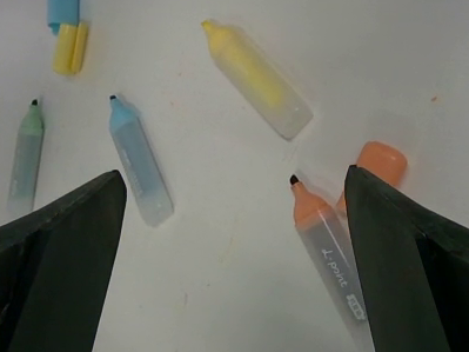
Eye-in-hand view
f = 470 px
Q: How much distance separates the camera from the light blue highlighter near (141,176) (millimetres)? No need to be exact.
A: 319mm
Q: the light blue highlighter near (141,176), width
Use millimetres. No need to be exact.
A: 24mm
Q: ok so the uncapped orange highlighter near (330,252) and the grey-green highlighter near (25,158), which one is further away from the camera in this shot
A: the grey-green highlighter
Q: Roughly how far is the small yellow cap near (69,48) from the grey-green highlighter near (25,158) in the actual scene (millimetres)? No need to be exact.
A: 101mm
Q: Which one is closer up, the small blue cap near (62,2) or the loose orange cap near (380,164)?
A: the loose orange cap
